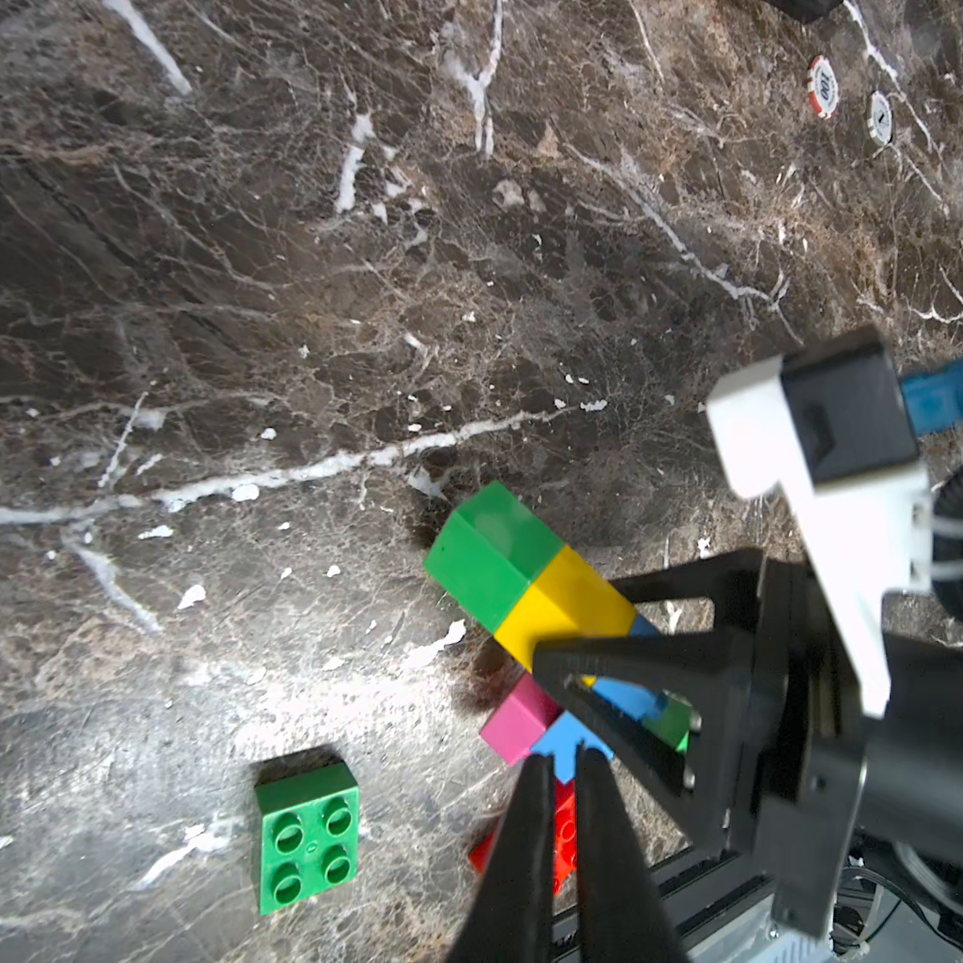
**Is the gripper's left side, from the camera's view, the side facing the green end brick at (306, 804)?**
yes

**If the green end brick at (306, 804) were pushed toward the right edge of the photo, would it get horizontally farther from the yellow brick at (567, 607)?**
no

